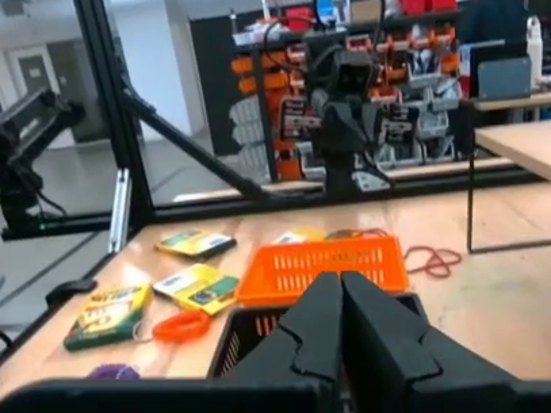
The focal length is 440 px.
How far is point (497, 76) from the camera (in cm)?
210.6
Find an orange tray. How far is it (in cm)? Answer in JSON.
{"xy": [284, 270], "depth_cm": 47.9}
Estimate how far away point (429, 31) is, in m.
2.31
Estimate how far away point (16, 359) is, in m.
0.45
